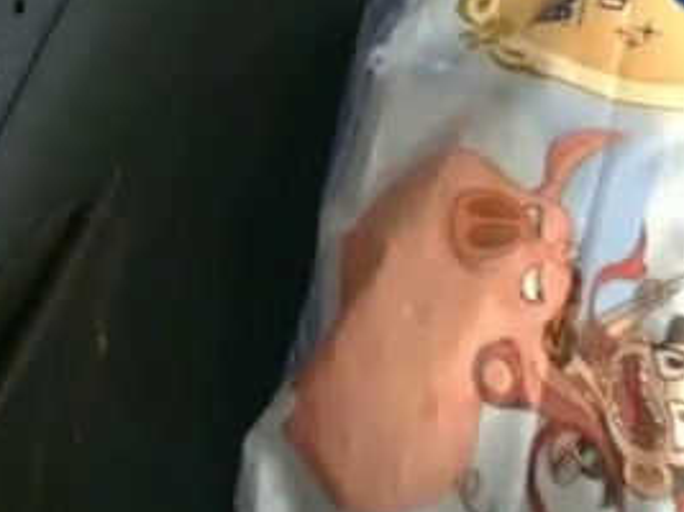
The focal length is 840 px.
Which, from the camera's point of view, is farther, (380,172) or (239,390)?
(239,390)

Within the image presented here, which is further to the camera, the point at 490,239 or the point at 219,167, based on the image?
the point at 219,167

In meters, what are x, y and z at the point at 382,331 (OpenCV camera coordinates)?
(0.005, 0.009, 0.106)

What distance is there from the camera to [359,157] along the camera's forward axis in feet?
0.408

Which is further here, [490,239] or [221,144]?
[221,144]

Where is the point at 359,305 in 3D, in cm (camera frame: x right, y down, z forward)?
(0.2, 0.6, 10.8)

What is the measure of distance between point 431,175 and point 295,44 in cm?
16.3

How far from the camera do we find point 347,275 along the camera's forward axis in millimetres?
113

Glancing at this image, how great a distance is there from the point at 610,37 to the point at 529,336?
0.044 m

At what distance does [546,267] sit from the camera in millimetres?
104

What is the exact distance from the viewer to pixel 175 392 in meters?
0.230

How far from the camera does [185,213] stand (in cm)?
25.0

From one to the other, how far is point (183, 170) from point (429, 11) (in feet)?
0.462

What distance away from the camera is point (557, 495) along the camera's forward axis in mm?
96

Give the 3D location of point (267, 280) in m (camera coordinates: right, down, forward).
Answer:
(-0.021, 0.007, 0.239)

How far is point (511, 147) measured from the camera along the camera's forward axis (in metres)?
0.111

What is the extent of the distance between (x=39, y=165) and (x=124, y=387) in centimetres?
8.1

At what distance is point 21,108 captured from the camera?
0.275m

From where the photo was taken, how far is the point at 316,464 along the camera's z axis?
0.102 meters

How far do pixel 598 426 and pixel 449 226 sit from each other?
3.1 cm
